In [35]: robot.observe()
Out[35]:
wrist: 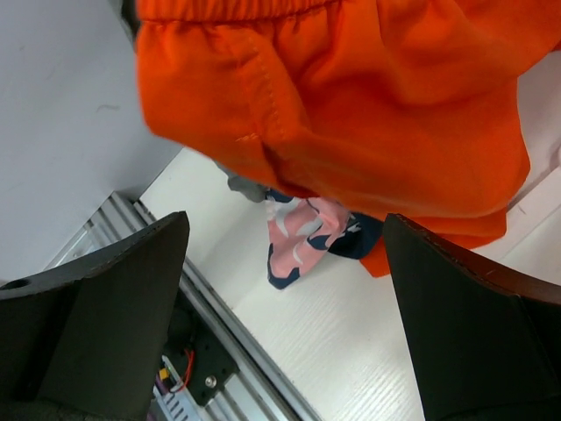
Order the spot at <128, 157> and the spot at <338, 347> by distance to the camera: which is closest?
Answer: It's the spot at <338, 347>.
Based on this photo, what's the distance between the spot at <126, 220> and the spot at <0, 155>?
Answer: Roughly 19.6 cm.
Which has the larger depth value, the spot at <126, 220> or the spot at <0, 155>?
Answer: The spot at <126, 220> is further.
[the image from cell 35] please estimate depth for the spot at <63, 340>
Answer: Close to 7.0 cm.
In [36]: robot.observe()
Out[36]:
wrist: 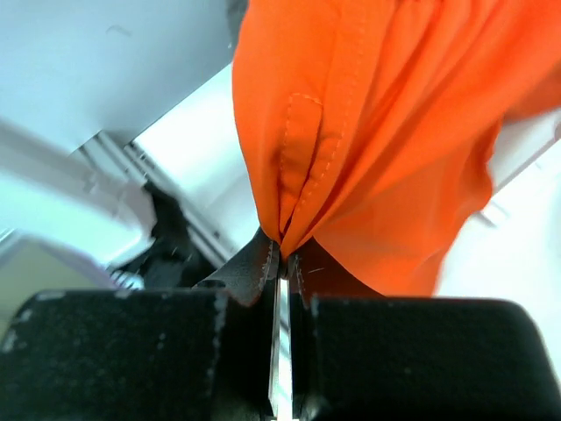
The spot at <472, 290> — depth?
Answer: Its depth is about 38.4 cm.
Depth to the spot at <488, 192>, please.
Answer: The spot at <488, 192> sits about 41.9 cm away.
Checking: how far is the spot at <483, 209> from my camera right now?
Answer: 41.3 cm from the camera.
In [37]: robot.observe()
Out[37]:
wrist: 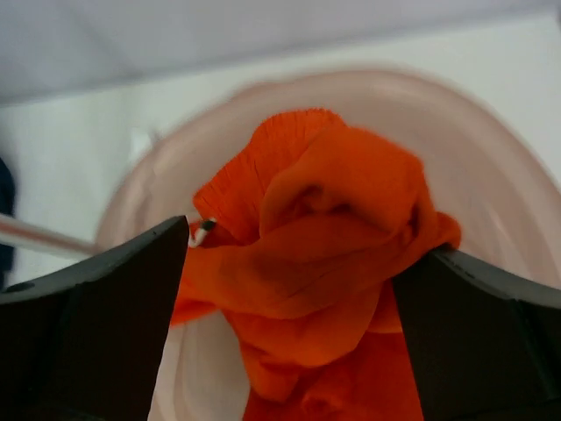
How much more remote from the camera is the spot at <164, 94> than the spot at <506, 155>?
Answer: Looks like 23.6 cm.
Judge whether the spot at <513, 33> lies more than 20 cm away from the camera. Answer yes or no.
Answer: yes
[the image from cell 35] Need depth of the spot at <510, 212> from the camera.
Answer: Around 39.3 cm.
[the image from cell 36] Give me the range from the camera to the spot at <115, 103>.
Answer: 56.0 cm, roughly.
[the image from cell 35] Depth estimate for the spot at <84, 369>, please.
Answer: The depth is 7.8 cm.
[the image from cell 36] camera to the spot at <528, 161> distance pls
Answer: Close to 45.2 cm.
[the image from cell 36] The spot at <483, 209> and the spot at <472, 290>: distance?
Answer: Looks like 9.9 cm.
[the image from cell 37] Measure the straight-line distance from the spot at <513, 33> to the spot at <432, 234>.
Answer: 52.1 cm
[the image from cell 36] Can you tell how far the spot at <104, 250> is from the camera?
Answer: That's 29.2 cm.
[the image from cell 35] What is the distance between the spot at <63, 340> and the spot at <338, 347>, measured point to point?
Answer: They're about 37.9 cm apart.
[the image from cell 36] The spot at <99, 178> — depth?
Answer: The spot at <99, 178> sits about 26.4 cm away.
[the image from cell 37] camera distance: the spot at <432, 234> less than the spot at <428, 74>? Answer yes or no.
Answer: yes
